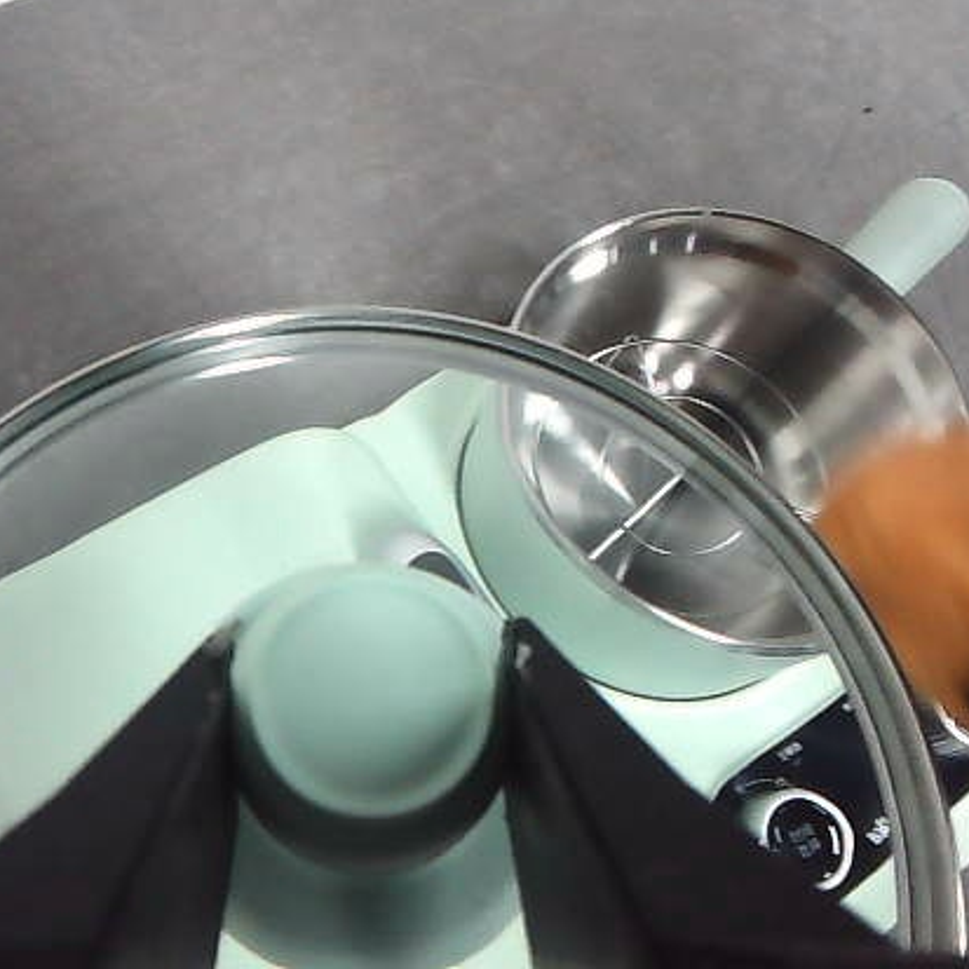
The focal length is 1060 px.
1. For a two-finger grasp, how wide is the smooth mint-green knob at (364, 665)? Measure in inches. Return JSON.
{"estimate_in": 1.0}
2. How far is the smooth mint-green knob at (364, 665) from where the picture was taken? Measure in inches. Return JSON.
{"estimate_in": 4.4}
